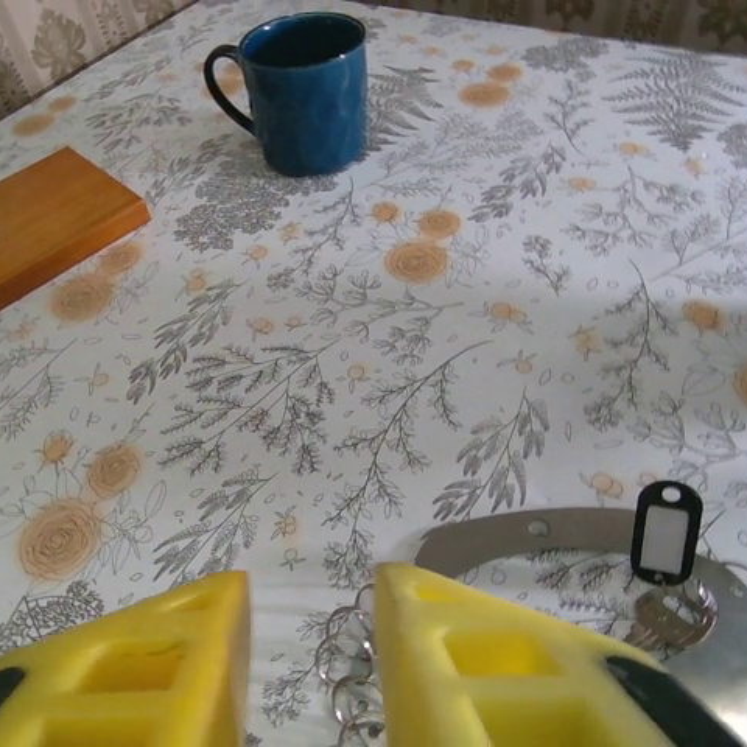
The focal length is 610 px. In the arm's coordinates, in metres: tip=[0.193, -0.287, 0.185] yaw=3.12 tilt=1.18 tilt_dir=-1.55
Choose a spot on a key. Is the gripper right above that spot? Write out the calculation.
Key: at (669, 615)
Going straight down, the gripper lands: below the picture
Gap right in the picture ≈ 0.125 m
Gap up in the picture ≈ 0.050 m
Picture right, in the arm's axes = (cos(yaw), sin(yaw)) = (cos(3.12), sin(3.12)) = (-1.000, 0.022)
Picture up, in the arm's axes = (-sin(yaw), cos(yaw)) = (-0.022, -1.000)
Move = gap right × picture right + gap up × picture up = 0.125 × (-1.000, 0.022) + 0.050 × (-0.022, -1.000) = (-0.126, -0.047) m
New position = tip + move = (0.193, -0.287) + (-0.126, -0.047) = (0.067, -0.334) m
Distance to move = √((-0.126)² + (-0.047)²) = 0.134 m
Lined up (within 0.02 m)? 0.134 ≥ 0.02, so no
